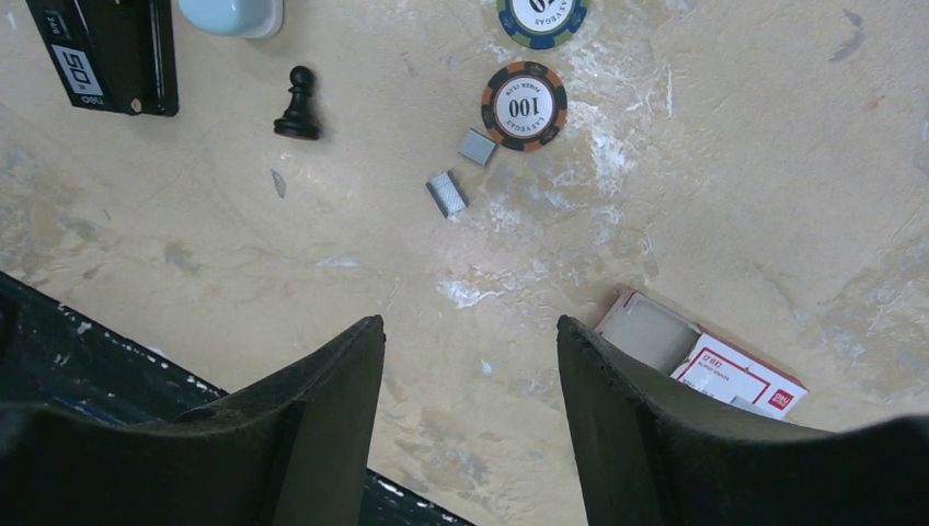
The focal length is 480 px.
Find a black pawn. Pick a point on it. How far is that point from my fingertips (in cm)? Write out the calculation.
Where the fingertips would meet: pixel (467, 354), depth ≈ 14.8 cm
Black pawn: pixel (295, 125), depth ≈ 21.7 cm
Ahead = object depth - fingertip depth = 21.7 - 14.8 = 6.9 cm
Right of the fingertips ≈ -8.0 cm
Down from the fingertips ≈ -9.2 cm
Total distance = sqrt(ahead^2 + right^2 + down^2) = sqrt(6.9^2 + (-8.0)^2 + (-9.2)^2) = 14.0 cm
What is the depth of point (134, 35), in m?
0.211
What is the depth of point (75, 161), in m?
0.253
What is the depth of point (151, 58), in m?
0.221
